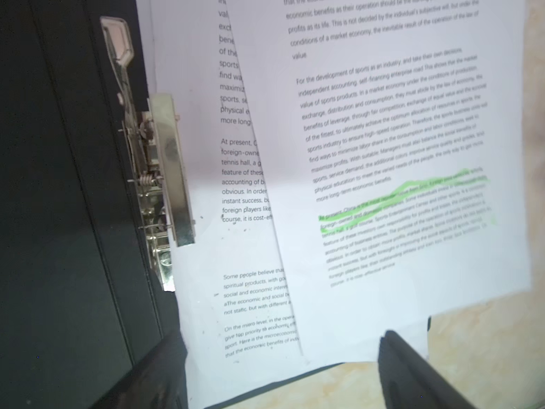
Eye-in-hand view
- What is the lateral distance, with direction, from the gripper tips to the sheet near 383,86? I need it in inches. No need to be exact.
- 3 inches right, more or less.
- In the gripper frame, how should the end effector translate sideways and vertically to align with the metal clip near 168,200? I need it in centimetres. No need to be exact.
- To line the gripper up with the metal clip near 168,200 in its own frame, it should move 5 centimetres left and 4 centimetres up.
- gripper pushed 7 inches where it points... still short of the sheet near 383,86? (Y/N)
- N
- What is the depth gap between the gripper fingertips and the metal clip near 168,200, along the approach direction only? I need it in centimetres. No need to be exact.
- Estimated 5 centimetres.
